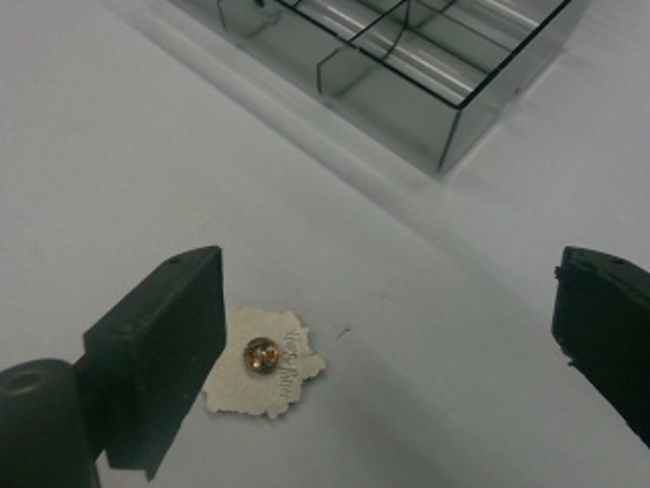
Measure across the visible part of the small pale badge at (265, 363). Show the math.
True size ~ 3.3 cm
Edges: (260, 414), (271, 311)
Apparent size = sqrt((271 - 260)**2 + (414 - 311)**2) = 104 px
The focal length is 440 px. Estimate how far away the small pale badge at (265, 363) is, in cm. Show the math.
Distance from the camera = focal length * true size / apparent size = 440 * 3.3 / 104 = 14.0 cm
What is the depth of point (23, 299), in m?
0.15
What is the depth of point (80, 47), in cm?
21.2
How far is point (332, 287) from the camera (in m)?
0.16
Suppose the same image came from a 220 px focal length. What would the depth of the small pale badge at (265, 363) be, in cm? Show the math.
Distance from the camera = focal length * true size / apparent size = 220 * 3.3 / 104 = 7.0 cm
